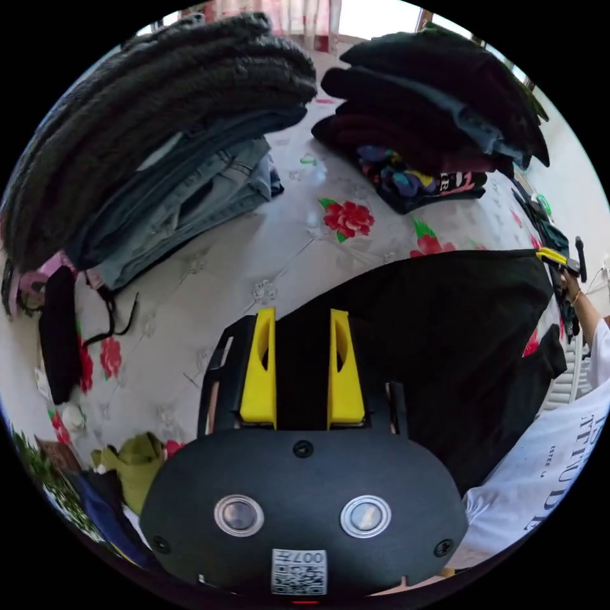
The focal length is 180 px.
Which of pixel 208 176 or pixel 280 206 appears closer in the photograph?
pixel 208 176

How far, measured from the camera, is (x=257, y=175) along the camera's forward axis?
0.233 metres

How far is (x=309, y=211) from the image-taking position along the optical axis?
0.307 m

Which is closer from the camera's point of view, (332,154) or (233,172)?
(233,172)

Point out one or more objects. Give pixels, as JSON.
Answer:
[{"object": "grey knit", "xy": [136, 121]}, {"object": "black long pants", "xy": [445, 330]}]

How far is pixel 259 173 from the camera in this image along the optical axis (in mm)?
234

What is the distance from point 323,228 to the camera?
300mm

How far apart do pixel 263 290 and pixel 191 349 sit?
151 mm

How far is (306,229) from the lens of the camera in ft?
0.978

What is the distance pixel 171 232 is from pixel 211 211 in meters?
0.073

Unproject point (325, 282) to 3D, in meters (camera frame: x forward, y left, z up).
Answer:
(0.279, -0.029, 0.045)

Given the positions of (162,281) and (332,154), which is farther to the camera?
(332,154)

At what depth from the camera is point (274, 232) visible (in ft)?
0.966

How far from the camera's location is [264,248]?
28.7 cm

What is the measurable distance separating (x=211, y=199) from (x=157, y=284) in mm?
189

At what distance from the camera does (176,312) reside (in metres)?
0.257

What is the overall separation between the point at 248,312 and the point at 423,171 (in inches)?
15.22

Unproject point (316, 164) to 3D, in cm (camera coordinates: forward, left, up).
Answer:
(33.9, -2.2, 34.3)
